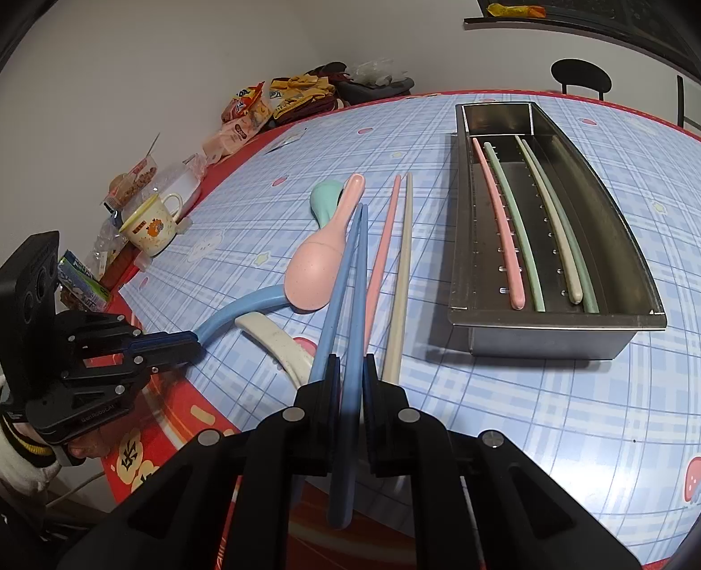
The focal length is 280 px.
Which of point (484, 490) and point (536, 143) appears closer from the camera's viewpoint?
point (484, 490)

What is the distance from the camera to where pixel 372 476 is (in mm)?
101

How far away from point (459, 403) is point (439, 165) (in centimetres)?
22.4

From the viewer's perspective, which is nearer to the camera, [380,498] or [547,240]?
[380,498]

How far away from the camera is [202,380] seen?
6.89 inches

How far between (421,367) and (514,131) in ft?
0.959

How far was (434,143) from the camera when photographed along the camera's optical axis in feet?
0.937

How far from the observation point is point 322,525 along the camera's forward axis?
0.295 ft

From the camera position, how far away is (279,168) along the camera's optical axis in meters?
0.414

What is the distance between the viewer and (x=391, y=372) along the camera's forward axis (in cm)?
12.9

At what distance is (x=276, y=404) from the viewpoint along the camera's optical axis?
5.62 inches

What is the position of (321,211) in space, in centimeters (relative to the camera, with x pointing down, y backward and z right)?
(-6.5, -23.9, -2.6)

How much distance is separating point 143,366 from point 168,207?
0.389 meters

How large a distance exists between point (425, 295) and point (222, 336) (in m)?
0.153

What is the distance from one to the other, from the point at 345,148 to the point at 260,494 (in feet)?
1.317

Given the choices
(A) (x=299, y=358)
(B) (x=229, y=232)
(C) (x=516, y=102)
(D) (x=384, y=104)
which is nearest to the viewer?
(A) (x=299, y=358)

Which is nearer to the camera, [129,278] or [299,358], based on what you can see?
[299,358]

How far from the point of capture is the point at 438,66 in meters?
0.893

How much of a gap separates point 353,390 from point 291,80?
3.883 ft

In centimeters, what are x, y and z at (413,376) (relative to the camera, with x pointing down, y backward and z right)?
(4.5, -12.7, 3.0)

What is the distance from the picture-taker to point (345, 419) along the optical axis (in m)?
0.107

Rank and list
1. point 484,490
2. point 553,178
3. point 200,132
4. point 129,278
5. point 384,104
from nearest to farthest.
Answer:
1. point 484,490
2. point 553,178
3. point 129,278
4. point 384,104
5. point 200,132

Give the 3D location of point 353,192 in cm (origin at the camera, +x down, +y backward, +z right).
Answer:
(-8.5, -24.5, 0.3)
